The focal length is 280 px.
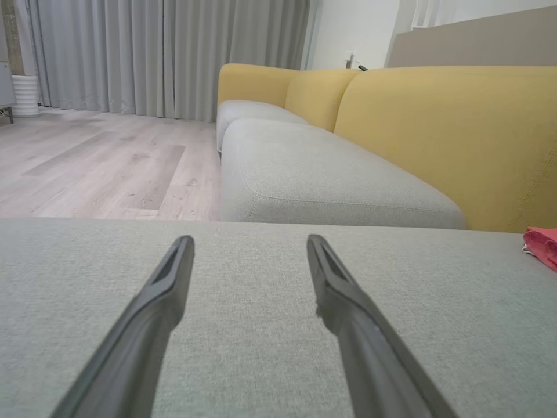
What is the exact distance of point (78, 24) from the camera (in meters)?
2.763

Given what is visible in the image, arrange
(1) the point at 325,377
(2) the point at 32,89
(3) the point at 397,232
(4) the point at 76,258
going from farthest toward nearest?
(2) the point at 32,89 → (3) the point at 397,232 → (4) the point at 76,258 → (1) the point at 325,377

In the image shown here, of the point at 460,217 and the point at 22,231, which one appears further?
the point at 460,217

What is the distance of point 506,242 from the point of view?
45.3 cm

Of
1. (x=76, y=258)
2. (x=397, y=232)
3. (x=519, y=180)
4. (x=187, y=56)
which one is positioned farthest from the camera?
(x=187, y=56)

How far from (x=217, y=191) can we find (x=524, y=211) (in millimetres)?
1162

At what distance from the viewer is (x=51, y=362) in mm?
150

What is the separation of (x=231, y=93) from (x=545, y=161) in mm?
2530

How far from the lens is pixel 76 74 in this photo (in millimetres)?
2926

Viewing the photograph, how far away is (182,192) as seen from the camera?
1.354 metres

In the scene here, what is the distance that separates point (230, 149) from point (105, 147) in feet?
4.342

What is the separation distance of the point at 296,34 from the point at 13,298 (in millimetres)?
3704

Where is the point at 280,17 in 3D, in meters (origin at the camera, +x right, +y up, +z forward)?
(0.018, 2.101, 3.158)

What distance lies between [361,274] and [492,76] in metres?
0.784

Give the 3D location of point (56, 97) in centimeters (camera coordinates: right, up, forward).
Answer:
(-251.7, 127.7, 295.9)

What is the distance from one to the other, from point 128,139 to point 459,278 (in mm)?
2359

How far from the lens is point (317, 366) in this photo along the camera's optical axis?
7.17 inches

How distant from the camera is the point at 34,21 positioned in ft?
8.715

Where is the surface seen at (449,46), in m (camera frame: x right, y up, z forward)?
(0.731, 0.697, 1.292)

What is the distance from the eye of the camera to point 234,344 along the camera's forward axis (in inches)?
7.32

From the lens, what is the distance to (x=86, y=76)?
2956mm

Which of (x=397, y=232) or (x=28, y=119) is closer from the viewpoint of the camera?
(x=397, y=232)

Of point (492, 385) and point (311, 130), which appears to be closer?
point (492, 385)
